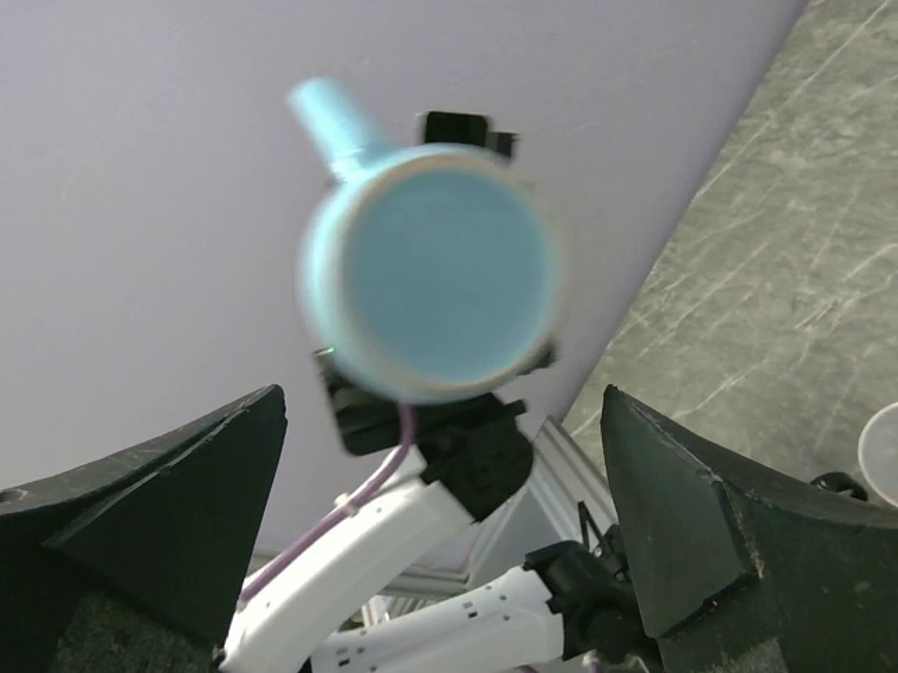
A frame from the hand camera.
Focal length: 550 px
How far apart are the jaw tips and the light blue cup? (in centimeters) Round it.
4 centimeters.
